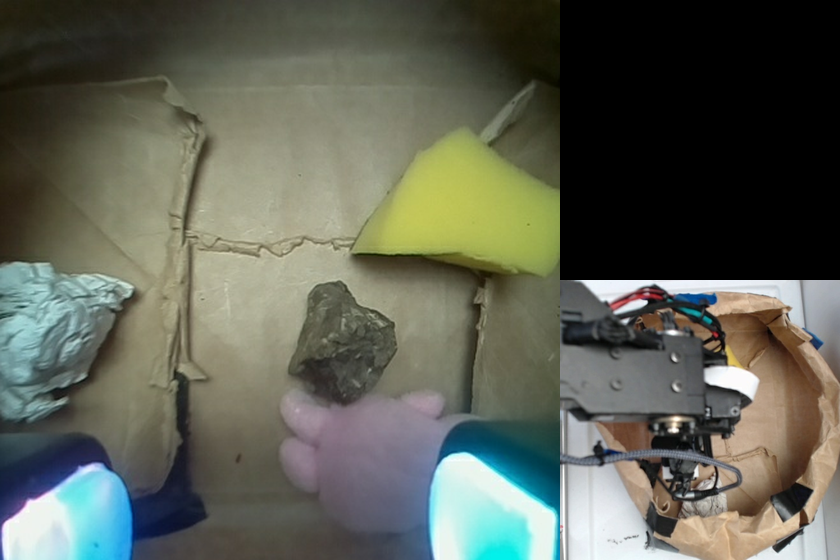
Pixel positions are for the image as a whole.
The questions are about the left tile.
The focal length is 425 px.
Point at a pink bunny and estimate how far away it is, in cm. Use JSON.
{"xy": [369, 454], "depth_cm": 12.5}
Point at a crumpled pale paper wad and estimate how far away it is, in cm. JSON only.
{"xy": [20, 333], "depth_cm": 11.3}
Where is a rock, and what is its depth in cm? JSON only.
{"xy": [344, 341], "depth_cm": 12.5}
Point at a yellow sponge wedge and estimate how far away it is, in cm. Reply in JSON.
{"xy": [472, 206], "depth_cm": 12.3}
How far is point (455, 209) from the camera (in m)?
0.123
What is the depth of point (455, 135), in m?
0.124
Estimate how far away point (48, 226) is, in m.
0.153
